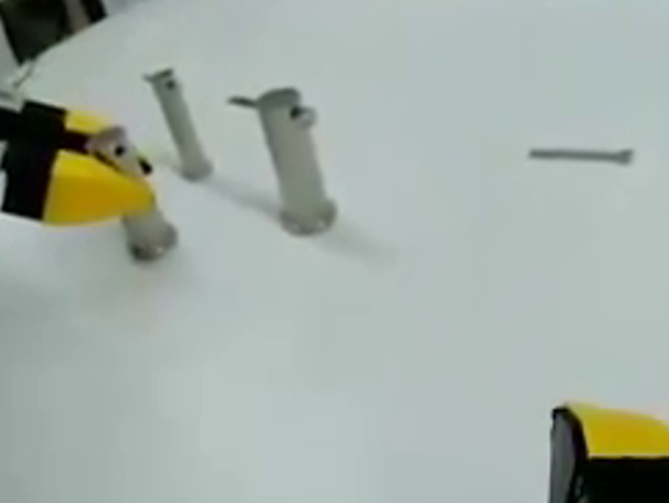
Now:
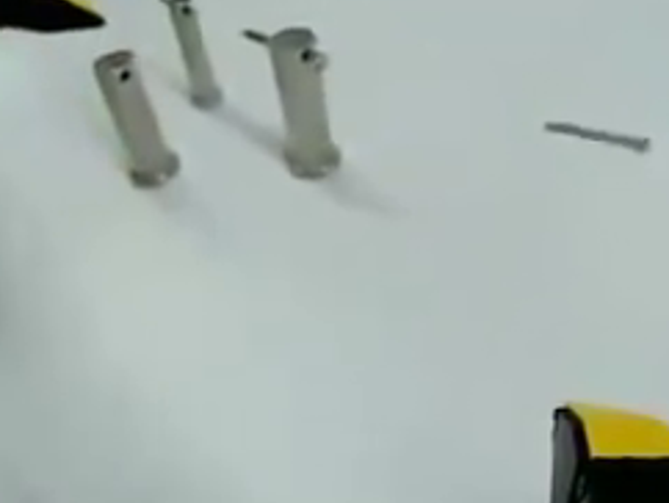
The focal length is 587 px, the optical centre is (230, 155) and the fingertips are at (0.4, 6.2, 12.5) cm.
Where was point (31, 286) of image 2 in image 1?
[41, 361]
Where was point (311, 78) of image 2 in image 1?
[300, 135]
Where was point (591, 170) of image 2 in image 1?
[574, 190]
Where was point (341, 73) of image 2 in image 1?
[325, 131]
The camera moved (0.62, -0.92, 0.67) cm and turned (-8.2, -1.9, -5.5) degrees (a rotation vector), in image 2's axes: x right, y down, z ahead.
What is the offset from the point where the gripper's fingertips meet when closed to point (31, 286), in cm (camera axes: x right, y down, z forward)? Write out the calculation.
Same point in image 1: (41, 361)
Lens distortion: too large to triangulate
Depth ~ 24.6 cm
Right of the camera ~ -8.8 cm
Down from the camera ~ 5.8 cm
Offset = (right, down, depth) - fingertips = (-8.8, 5.8, 24.6) - (0.4, 6.2, 12.5) = (-9.2, -0.4, 12.1) cm
Between the fingers? no
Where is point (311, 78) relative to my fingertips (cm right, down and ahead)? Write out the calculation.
Same point in image 1: (300, 135)
Lens distortion: small
Corrected for the turn = (300, 135) rotated by (8.2, 1.9, 5.5) degrees = (327, 58)
Parallax in y = 58 - 78 = -20 px
Pixels from centre = 58 - 155 = -97 px
Depth = (focal length * move down - pixels from centre * move ahead) / parallax = (587 * (-0.92) - (-97) * 0.67) / (-20) = (-540.04 - (-64.99)) / (-20) = -475.05 / (-20) = 23.8 cm
Right of the camera = (x - centre x) * depth / focal length = (311 - 230) * 23.8 / 587 = 3.3 cm
Down from the camera = (y - centre y) * depth / focal length = (78 - 155) * 23.8 / 587 = -3.1 cm
Offset = (right, down, depth) - fingertips = (3.3, -3.1, 23.8) - (0.4, 6.2, 12.5) = (2.9, -9.3, 11.3) cm
Between the fingers? no
